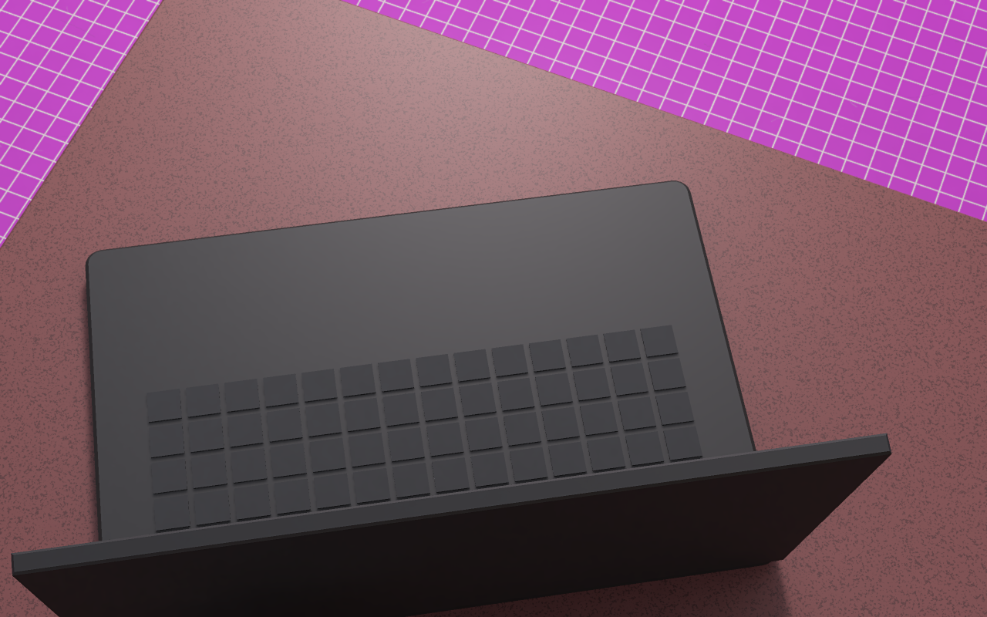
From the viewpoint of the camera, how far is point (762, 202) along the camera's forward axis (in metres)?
0.923

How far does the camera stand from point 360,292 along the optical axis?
877 mm

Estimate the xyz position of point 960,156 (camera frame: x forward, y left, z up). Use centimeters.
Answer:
(175.6, -47.5, 15.5)

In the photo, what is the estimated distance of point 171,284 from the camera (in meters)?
0.877

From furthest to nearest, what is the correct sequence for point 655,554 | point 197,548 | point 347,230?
1. point 347,230
2. point 655,554
3. point 197,548

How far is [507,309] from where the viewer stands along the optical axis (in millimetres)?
873

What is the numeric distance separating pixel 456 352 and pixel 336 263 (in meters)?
0.081

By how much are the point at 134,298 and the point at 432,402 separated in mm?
162

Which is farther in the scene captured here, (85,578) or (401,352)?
(401,352)

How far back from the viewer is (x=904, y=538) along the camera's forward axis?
32.66 inches

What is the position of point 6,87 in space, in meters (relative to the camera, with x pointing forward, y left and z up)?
(1.775, 0.501, 0.227)

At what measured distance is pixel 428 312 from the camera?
2.860ft

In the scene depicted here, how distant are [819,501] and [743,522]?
0.034 metres

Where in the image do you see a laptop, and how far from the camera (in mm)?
(425, 409), 844 mm

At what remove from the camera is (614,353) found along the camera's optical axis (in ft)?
2.825

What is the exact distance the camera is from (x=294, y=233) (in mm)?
893

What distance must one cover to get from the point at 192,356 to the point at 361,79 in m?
0.197

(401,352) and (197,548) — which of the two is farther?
(401,352)
